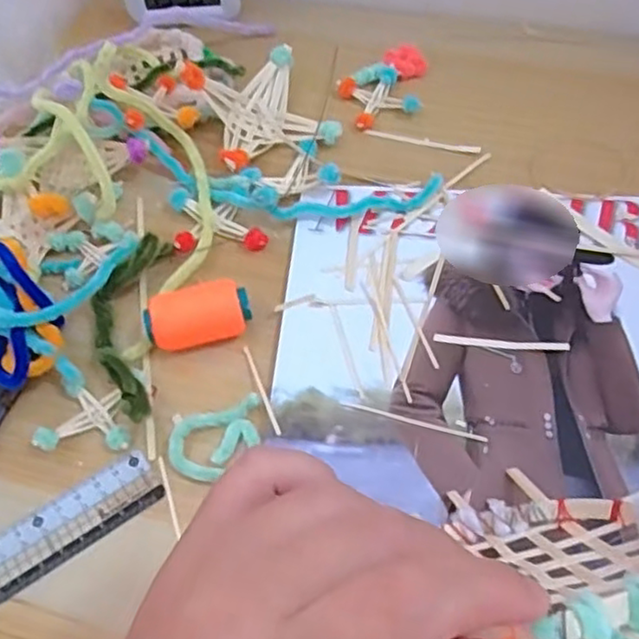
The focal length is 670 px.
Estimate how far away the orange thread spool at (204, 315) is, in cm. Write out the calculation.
Edge pixels: (145, 327), (248, 302)
Real size ≈ 5.6 cm
Size in pixels = sqrt((248 - 145)^2 + (327 - 302)^2) = 106 px
Depth = focal length * real size / size in pixels = 670 * 5.6 / 106 = 35.4 cm
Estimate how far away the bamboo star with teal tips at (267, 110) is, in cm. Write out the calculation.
Edge pixels: (180, 66), (340, 136)
Real size ≈ 11.4 cm
Size in pixels = sqrt((340 - 180)^2 + (136 - 66)^2) = 175 px
Depth = focal length * real size / size in pixels = 670 * 11.4 / 175 = 43.6 cm
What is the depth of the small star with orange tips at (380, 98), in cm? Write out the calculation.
Edge pixels: (356, 127), (417, 97)
Real size ≈ 4.6 cm
Size in pixels = sqrt((417 - 356)^2 + (127 - 97)^2) = 68 px
Depth = focal length * real size / size in pixels = 670 * 4.6 / 68 = 45.3 cm
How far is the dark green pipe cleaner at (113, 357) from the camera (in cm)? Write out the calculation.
Edge pixels: (148, 232), (123, 413)
Real size ≈ 9.6 cm
Size in pixels = sqrt((148 - 123)^2 + (413 - 232)^2) = 183 px
Depth = focal length * real size / size in pixels = 670 * 9.6 / 183 = 35.1 cm
